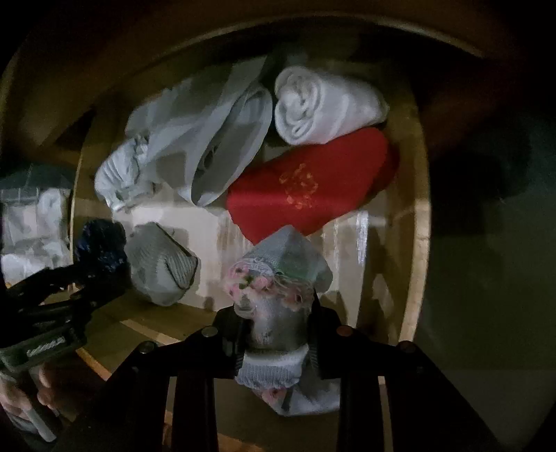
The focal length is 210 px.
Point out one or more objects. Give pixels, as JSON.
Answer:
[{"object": "open wooden drawer", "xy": [415, 222]}]

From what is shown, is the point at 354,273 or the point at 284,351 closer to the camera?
the point at 284,351

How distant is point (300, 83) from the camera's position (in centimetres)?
12.4

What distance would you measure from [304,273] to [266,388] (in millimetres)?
61

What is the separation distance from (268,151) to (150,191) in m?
0.156

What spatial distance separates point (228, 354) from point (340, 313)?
154mm

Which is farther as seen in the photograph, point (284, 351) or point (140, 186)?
point (140, 186)

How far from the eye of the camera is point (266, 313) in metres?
0.089

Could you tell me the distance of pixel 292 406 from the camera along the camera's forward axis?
3.31 inches

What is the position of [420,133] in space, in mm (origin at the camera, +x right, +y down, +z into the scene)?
(102, -73, 114)

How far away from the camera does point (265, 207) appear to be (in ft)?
0.560

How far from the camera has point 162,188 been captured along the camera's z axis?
24.9 cm

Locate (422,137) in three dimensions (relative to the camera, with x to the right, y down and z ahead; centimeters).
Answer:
(10.4, -7.1, 11.6)

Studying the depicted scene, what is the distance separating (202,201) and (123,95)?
0.797 feet

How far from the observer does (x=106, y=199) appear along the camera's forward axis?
225 millimetres

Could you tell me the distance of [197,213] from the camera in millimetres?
235

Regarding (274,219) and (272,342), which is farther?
(274,219)

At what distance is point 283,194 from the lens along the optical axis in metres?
0.166
